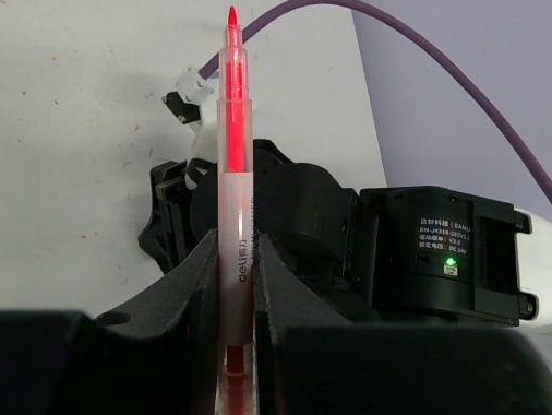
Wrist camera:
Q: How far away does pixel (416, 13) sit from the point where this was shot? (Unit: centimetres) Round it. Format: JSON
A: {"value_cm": 75}
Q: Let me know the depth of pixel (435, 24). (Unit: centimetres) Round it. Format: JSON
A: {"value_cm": 74}
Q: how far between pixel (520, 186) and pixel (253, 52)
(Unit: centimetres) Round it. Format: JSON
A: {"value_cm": 48}
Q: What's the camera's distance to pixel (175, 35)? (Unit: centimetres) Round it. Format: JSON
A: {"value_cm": 46}
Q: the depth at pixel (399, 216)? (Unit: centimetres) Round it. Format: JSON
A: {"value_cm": 24}
